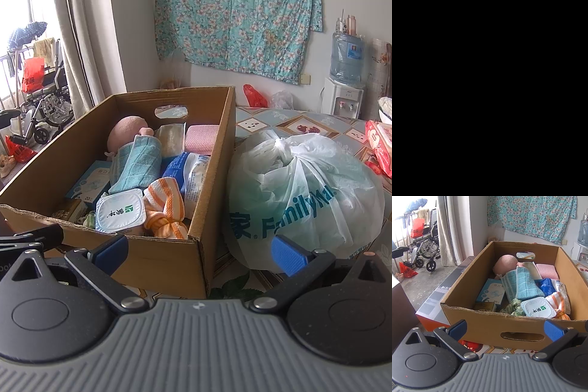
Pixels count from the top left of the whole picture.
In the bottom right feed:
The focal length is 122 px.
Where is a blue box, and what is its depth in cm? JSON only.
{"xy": [491, 292], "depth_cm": 35.4}
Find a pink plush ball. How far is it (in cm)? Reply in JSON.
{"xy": [506, 262], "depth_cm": 40.3}
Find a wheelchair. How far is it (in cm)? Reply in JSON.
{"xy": [423, 250], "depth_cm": 139.1}
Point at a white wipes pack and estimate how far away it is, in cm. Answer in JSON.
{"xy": [538, 309], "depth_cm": 24.3}
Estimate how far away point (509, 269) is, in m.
0.398
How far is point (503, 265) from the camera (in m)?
0.402
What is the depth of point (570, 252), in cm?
175.4
